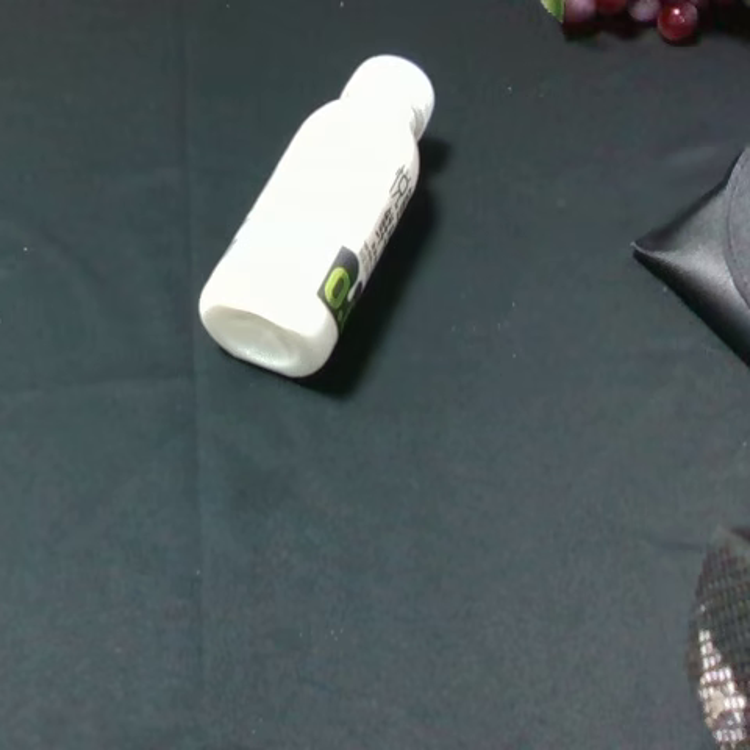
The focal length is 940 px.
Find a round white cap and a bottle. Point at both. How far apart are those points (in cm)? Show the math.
Round white cap: pixel (391, 78), depth ≈ 42.0 cm
Bottle: pixel (286, 285), depth ≈ 36.5 cm
Difference across the image ≈ 10.7 cm
Depth difference = 42.0 - 36.5 = 5.5 cm
Total distance = √(difference across the image² + depth difference²) = √(10.7² + 5.5²) = 12.0 cm
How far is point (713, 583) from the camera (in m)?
0.106
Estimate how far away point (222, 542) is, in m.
0.367
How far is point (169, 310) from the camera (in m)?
0.419
